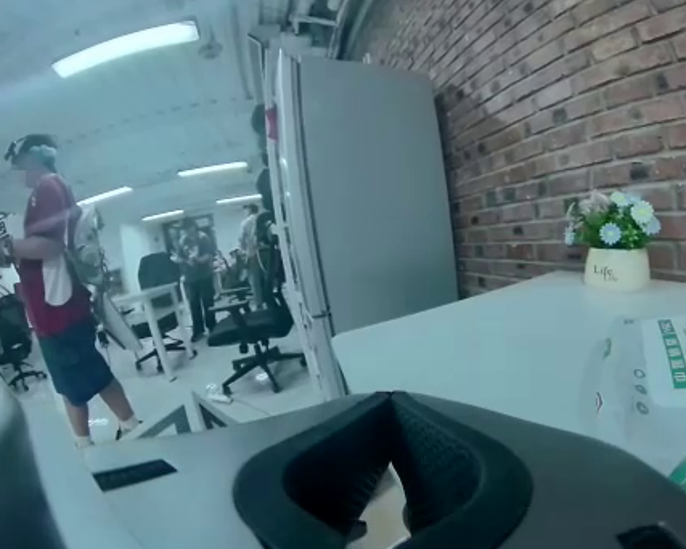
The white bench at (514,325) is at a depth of 0.27 m.
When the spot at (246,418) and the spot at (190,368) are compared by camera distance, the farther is the spot at (190,368).
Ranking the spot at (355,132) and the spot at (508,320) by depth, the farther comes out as the spot at (355,132).
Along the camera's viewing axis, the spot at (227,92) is 2.37 m out.
